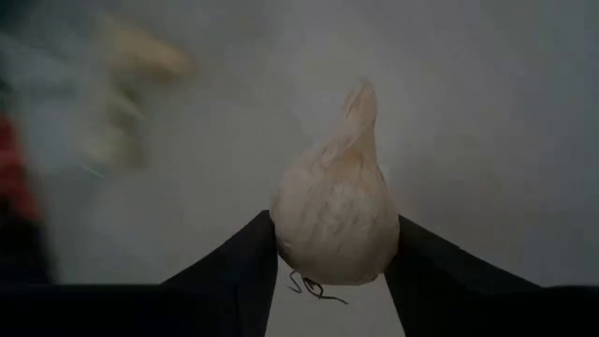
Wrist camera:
Does the garlic bulb at x=334, y=227 lie beyond 6.3 cm of the camera?
yes
What's the camera's distance to the surface at x=289, y=302?
18.1 cm
Which is nearer to us in this shot, the surface at x=580, y=52 or the surface at x=340, y=246?
the surface at x=340, y=246
Answer this for the image: the surface at x=439, y=31 closer to the camera than the surface at x=321, y=189?
no
Give me the depth of the surface at x=423, y=303.
7.4 cm
